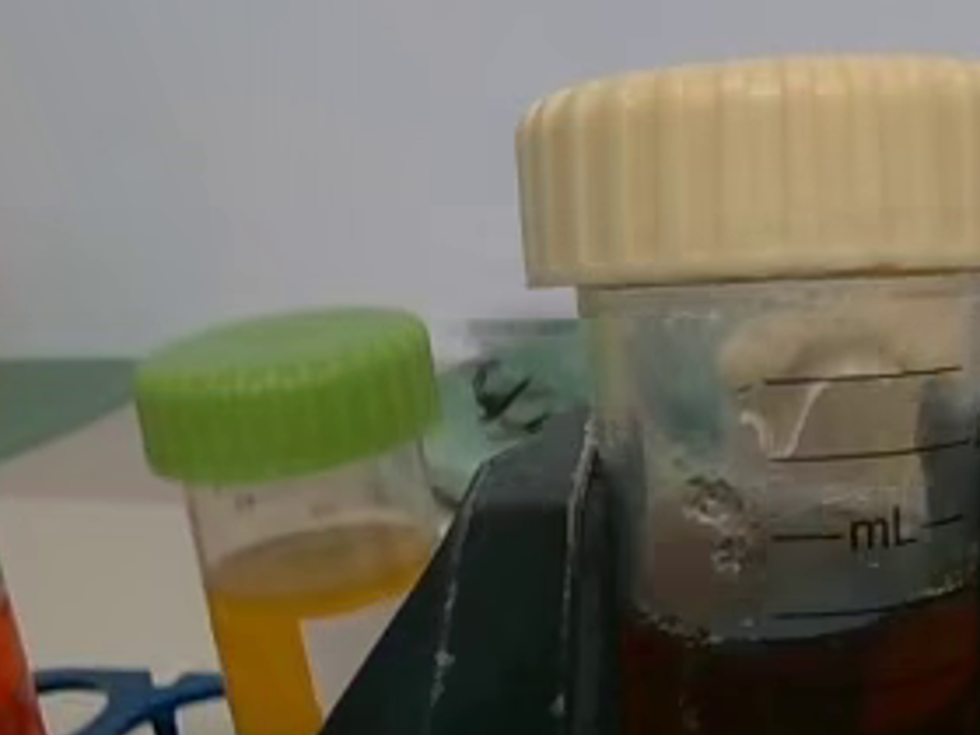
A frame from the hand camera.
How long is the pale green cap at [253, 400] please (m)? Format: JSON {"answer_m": 0.034}
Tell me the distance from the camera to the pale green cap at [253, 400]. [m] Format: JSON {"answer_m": 0.156}
